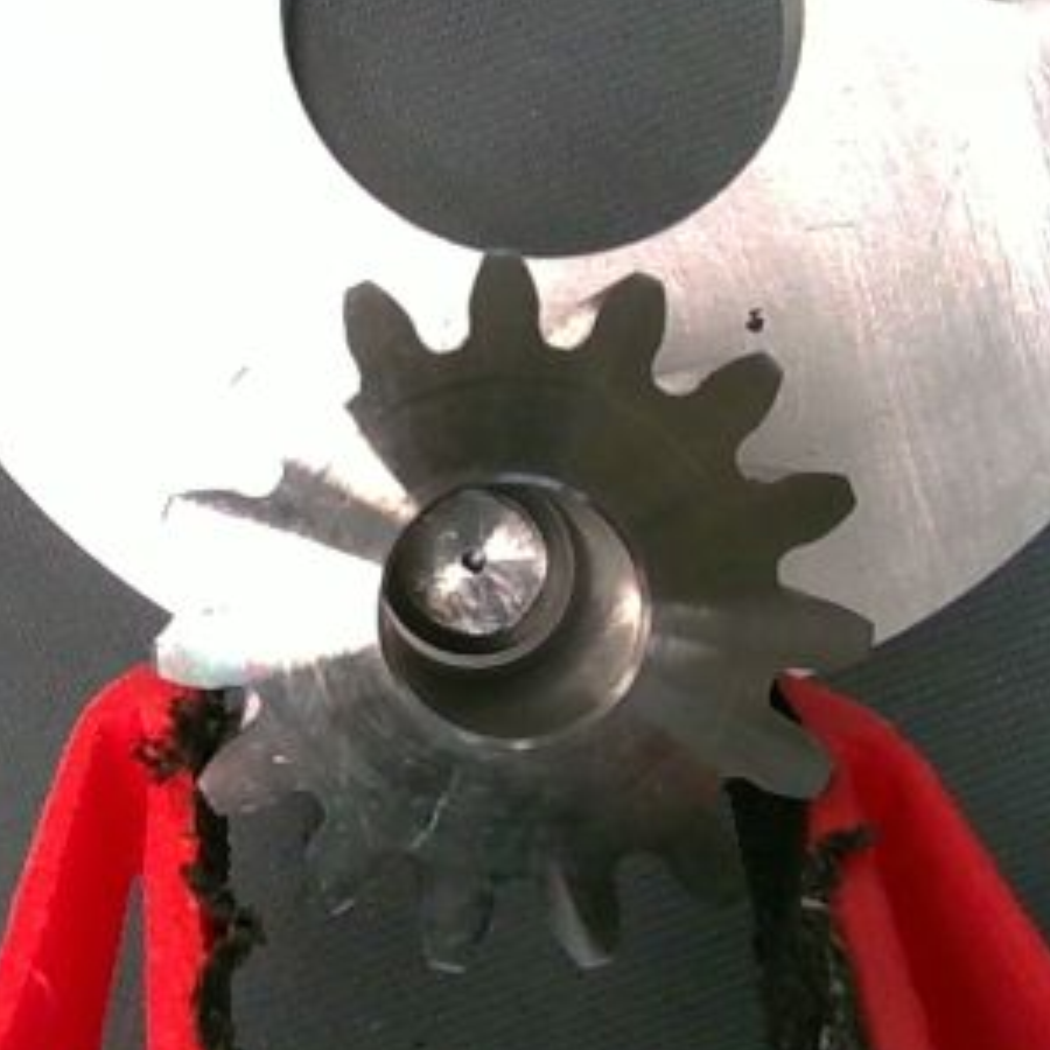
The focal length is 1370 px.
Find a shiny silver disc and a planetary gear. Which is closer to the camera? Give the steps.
Shiny silver disc: pixel (967, 239), depth ≈ 12.5 cm
Planetary gear: pixel (509, 635), depth ≈ 8.3 cm
Compare the depths: 8.3 < 12.5
Closer: planetary gear
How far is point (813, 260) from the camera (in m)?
0.13
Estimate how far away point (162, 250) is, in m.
0.13
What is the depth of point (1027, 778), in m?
0.13
